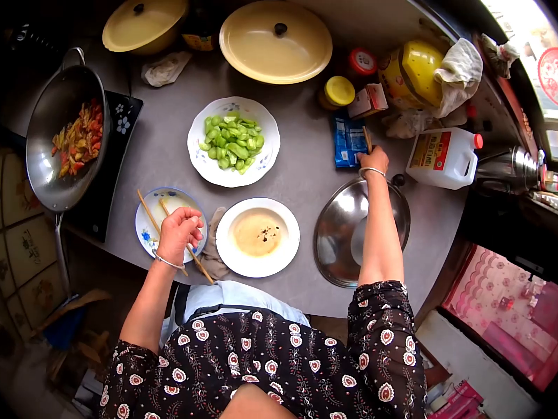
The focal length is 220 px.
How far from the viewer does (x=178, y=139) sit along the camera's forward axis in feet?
1.482

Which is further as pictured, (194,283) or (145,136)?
(194,283)

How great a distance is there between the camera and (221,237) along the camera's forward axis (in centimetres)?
48.2

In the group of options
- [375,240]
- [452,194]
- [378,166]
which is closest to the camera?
[375,240]

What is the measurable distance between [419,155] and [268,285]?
557 mm

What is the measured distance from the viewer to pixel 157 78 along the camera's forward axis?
1.258ft

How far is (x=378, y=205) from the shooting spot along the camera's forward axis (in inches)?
14.88

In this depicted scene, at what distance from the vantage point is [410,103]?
1.176 ft

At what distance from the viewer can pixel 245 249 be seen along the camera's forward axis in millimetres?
517

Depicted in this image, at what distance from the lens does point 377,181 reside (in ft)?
1.310

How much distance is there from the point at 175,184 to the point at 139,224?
0.135 meters

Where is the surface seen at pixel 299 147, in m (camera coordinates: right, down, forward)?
(0.051, -0.151, 0.506)

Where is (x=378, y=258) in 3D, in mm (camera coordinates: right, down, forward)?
(169, 83, 330)

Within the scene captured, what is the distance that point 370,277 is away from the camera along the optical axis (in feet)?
1.059

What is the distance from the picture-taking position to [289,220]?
1.661 ft

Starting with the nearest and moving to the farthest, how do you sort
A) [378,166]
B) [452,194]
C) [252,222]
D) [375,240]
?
[375,240]
[378,166]
[252,222]
[452,194]

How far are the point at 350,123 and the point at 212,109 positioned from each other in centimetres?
34.0

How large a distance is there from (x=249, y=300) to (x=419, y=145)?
0.609 meters

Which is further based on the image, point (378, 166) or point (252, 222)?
point (252, 222)

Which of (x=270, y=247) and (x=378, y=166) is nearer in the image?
(x=378, y=166)

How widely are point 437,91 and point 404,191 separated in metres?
0.356

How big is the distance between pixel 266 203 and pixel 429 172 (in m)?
0.435

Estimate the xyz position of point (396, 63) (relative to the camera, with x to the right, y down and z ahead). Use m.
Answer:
(0.234, -0.286, 0.307)
